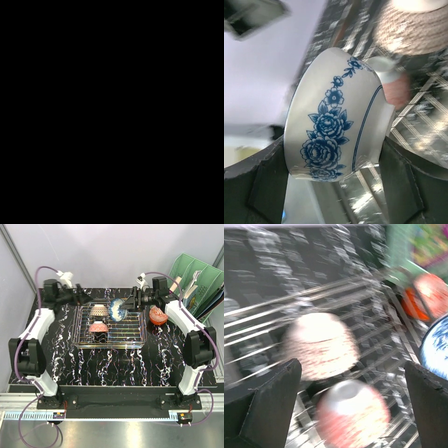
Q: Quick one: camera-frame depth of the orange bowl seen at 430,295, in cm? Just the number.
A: 55.1
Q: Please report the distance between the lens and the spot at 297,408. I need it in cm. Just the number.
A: 35.9
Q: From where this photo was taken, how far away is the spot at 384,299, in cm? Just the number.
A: 53.9
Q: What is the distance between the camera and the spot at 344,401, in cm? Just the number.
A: 28.3
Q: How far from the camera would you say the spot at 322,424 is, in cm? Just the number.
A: 29.4
